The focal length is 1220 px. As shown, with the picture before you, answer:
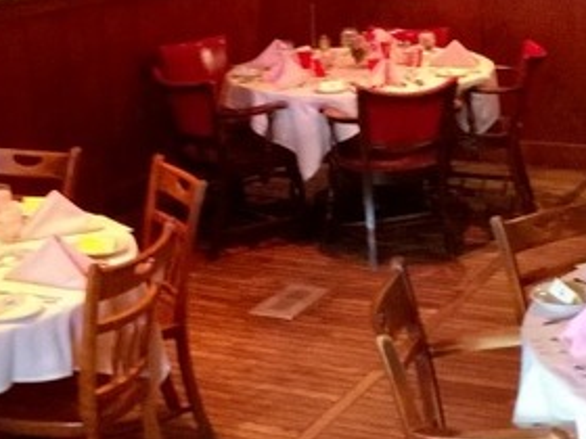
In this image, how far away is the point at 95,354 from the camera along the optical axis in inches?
140

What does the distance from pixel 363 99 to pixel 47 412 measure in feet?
8.83

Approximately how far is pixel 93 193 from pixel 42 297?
11.9 ft

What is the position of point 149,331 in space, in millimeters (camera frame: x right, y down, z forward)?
(-437, 347, 3905)

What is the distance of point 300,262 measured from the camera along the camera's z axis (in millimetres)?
6430

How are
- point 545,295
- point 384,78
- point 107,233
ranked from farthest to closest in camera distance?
point 384,78
point 107,233
point 545,295

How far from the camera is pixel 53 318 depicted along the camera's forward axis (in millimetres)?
3566

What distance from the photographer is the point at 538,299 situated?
10.7ft

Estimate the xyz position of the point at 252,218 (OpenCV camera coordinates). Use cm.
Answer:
(-23, -1, 712)

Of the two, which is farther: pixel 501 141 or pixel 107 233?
pixel 501 141

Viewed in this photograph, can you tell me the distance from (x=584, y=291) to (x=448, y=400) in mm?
1533

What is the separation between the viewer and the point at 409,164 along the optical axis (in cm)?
615

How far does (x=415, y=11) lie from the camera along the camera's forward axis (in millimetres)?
8283

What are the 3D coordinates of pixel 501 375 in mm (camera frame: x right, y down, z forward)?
(847, 639, 4939)

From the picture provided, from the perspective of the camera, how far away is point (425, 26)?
325 inches

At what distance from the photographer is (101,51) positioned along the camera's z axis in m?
7.17

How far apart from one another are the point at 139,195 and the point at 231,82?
1.16 meters

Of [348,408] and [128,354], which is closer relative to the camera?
[128,354]

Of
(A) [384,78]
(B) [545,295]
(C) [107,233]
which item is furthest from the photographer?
(A) [384,78]

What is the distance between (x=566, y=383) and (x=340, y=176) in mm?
4178

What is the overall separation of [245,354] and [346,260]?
123 cm

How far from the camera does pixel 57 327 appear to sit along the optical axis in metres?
3.58
